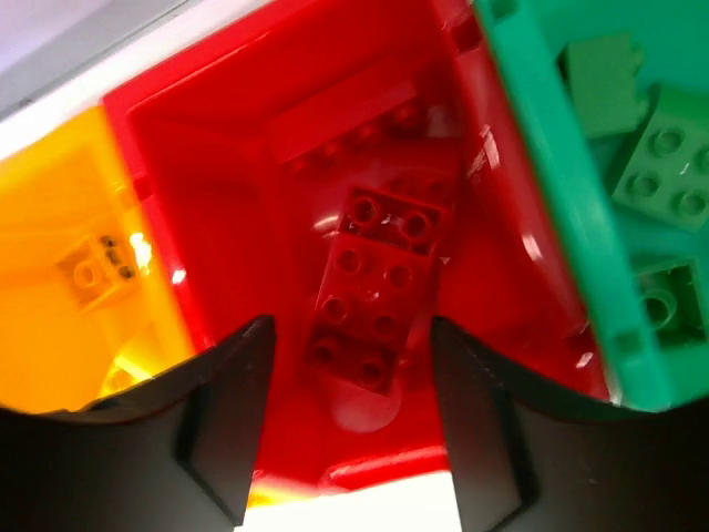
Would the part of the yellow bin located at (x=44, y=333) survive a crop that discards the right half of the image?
yes
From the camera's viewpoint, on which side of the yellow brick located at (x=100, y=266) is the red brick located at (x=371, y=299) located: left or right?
right
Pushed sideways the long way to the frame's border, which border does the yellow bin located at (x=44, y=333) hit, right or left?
right
